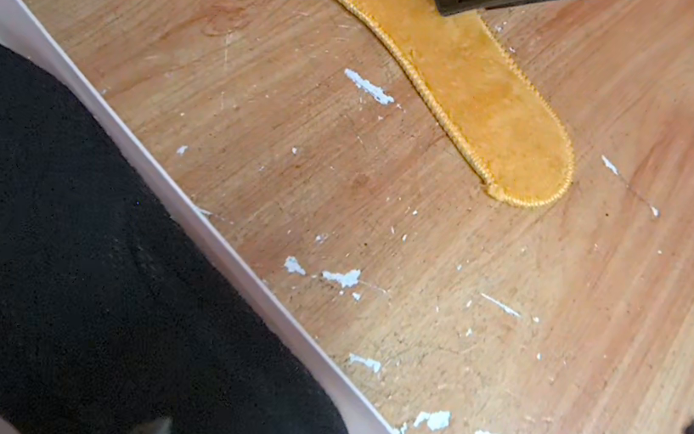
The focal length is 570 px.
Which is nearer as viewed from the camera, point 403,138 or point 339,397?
point 339,397

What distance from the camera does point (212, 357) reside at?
0.200 m

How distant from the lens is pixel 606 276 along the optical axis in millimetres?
276

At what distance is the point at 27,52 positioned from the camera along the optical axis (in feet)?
0.714

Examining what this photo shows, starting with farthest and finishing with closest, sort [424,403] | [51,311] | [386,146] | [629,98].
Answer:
[629,98]
[386,146]
[424,403]
[51,311]

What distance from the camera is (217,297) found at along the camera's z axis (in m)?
0.204

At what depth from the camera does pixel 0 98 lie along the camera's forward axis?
20.5 cm

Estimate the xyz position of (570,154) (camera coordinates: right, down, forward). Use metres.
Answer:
(0.120, -0.032, 0.290)

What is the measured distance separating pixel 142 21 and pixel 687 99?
308 millimetres

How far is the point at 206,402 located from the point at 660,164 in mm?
258

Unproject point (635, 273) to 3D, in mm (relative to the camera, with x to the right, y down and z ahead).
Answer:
(147, 26, 281)

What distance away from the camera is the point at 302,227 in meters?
0.247

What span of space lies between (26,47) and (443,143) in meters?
0.175

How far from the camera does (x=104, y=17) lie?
0.826 feet

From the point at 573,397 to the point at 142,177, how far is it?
198 millimetres

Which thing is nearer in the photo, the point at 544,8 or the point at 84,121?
the point at 84,121

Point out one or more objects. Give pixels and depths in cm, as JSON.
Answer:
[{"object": "black insole", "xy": [14, 268], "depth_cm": 19.3}]

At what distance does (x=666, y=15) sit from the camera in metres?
0.343
